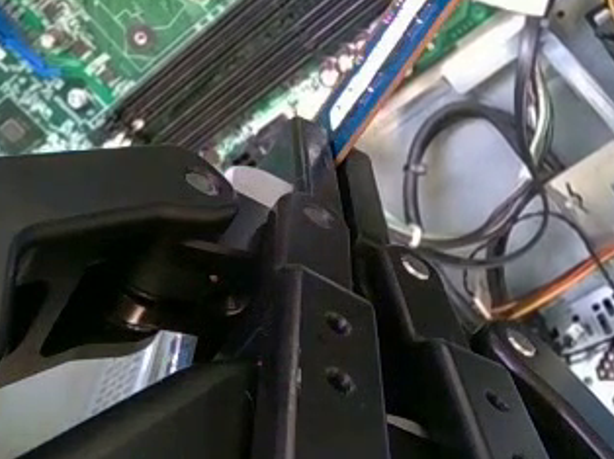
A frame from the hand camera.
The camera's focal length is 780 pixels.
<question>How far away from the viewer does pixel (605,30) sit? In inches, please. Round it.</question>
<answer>12 in</answer>
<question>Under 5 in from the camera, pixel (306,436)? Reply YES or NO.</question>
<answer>YES</answer>
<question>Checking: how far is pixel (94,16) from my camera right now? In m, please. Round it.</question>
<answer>0.30 m</answer>
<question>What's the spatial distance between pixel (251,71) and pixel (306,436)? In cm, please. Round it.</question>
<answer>25 cm</answer>
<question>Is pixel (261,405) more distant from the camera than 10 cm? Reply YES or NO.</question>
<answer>NO</answer>
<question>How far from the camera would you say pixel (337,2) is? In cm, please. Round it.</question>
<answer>29 cm</answer>
